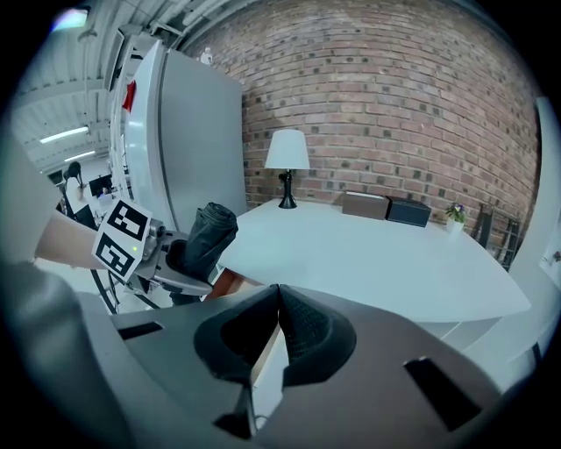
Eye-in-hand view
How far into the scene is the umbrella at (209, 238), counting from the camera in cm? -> Maybe 16.2 centimetres.
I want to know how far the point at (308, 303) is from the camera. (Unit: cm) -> Maybe 7.6 centimetres.
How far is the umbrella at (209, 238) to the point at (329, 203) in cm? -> approx 67.4 centimetres
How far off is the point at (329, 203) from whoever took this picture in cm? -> That's 71.6 centimetres.
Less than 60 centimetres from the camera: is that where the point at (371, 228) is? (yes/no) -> yes
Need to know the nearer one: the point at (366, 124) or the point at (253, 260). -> The point at (253, 260) is nearer the lens.
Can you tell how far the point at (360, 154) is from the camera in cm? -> Roughly 55.0 centimetres.
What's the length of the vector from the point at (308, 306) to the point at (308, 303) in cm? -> Close to 0.2 centimetres.
